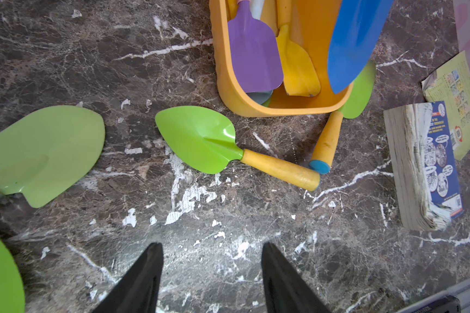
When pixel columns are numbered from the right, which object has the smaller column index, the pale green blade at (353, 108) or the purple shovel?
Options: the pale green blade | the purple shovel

the pale green blade

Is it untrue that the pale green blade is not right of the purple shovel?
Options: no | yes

yes

